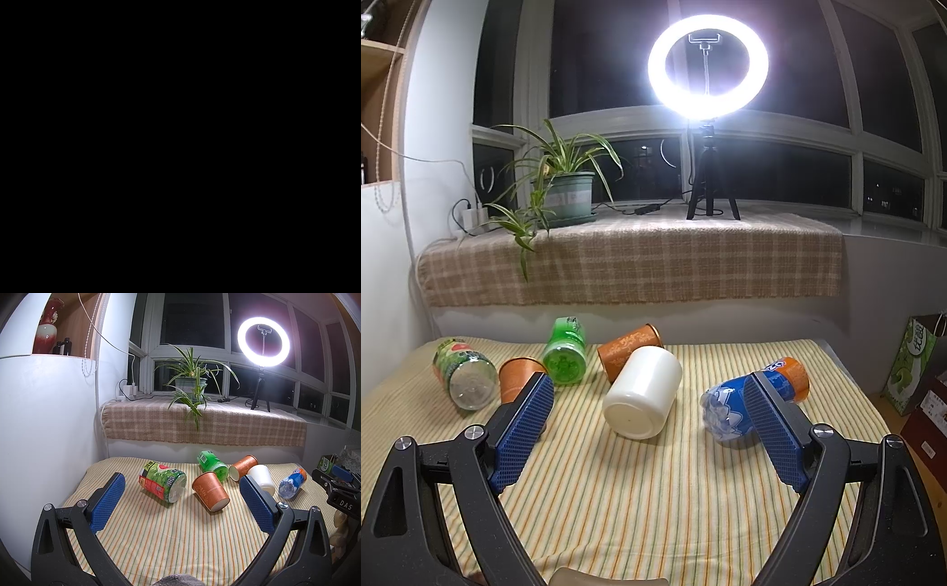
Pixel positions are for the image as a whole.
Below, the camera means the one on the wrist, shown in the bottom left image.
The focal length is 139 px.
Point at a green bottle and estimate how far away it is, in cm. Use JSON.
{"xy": [211, 465], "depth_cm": 38.9}
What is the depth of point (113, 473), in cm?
40.3
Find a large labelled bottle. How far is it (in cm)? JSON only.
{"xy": [164, 481], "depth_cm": 29.4}
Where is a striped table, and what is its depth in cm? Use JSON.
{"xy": [158, 541], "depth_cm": 21.0}
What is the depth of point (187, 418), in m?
0.491
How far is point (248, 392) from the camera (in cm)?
119.1
